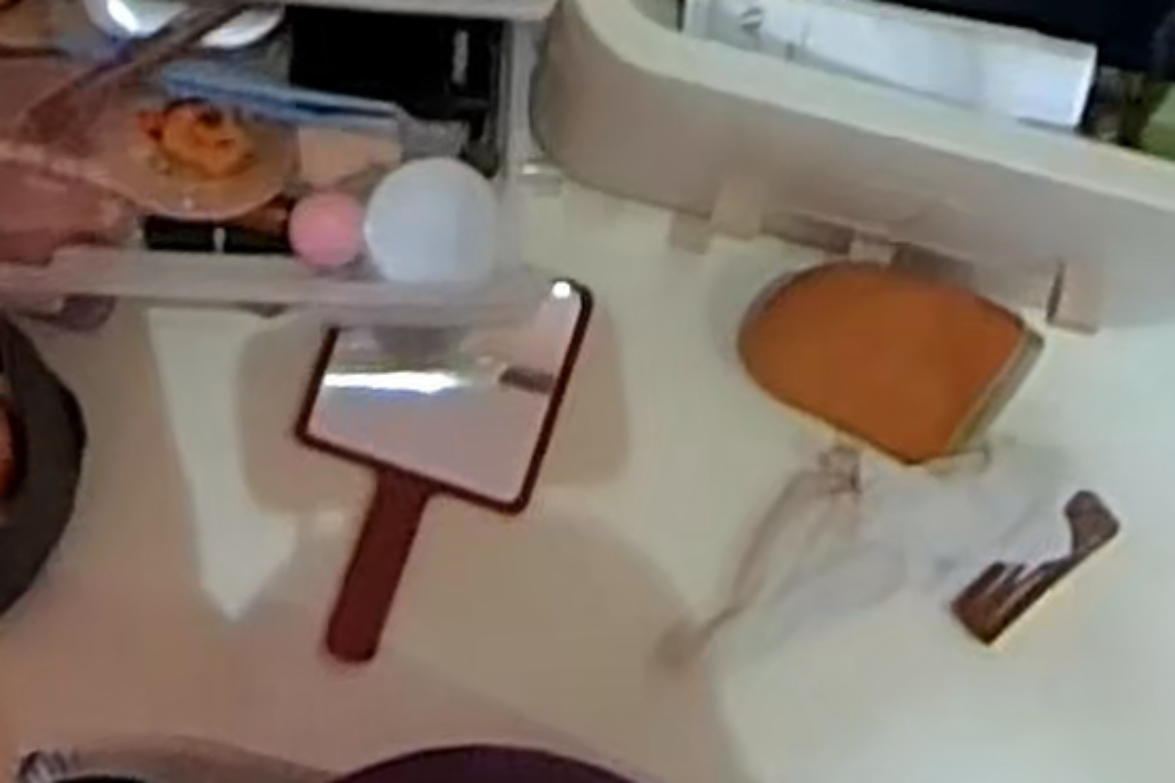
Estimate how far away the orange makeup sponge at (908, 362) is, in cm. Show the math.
Endpoints: (761, 294), (999, 412)
True span ~ 9.5 cm
Span in the image = sqrt((999 - 761)**2 + (412 - 294)**2) = 266 px
Focal length ~ 1640 px
Distance = focal length * true span / span in the image = 1640 * 9.5 / 266 = 58.6 cm
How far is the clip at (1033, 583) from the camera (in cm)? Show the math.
Endpoints: (962, 629), (1107, 503)
True span ~ 7.0 cm
Span in the image = sqrt((1107 - 962)**2 + (629 - 503)**2) = 192 px
Distance = focal length * true span / span in the image = 1640 * 7.0 / 192 = 59.8 cm
